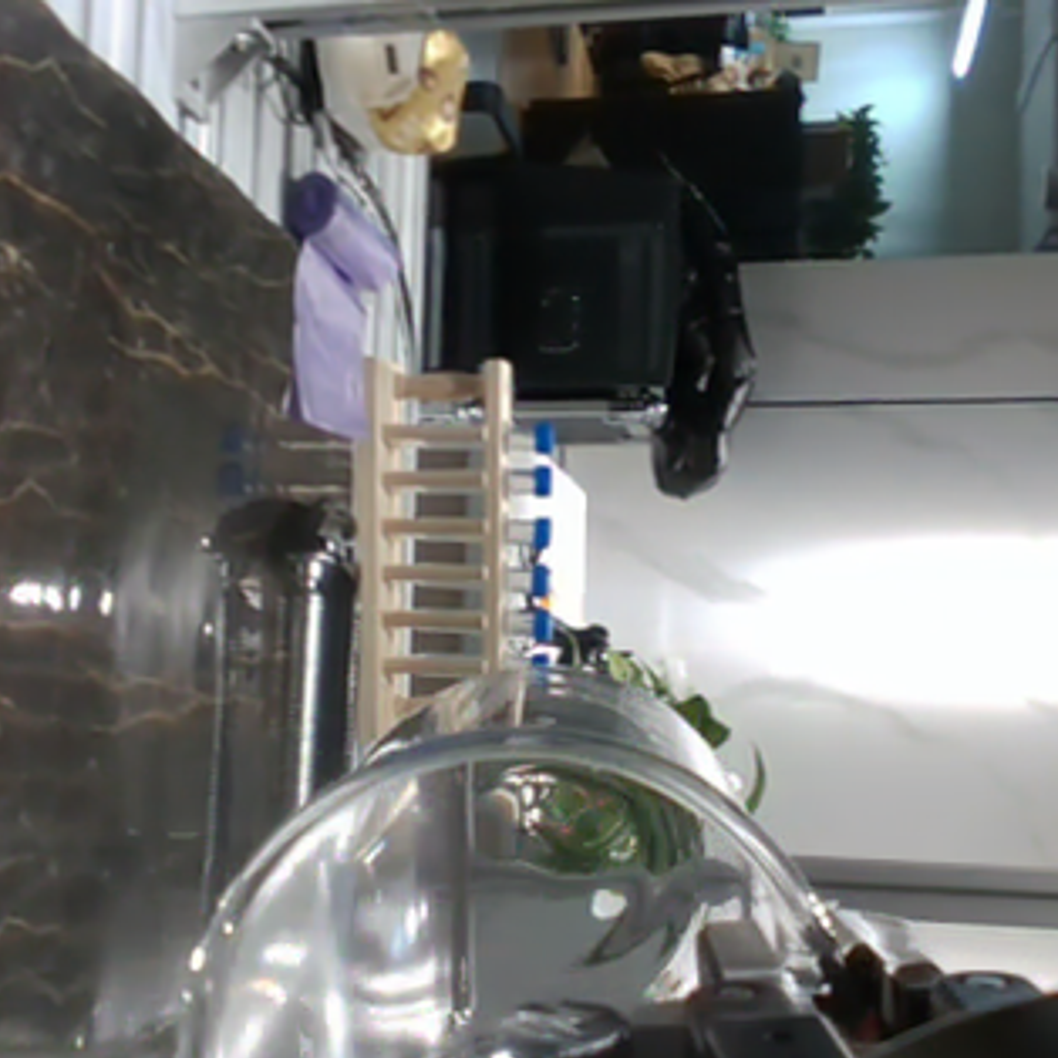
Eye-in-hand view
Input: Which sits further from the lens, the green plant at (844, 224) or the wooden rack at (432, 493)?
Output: the green plant
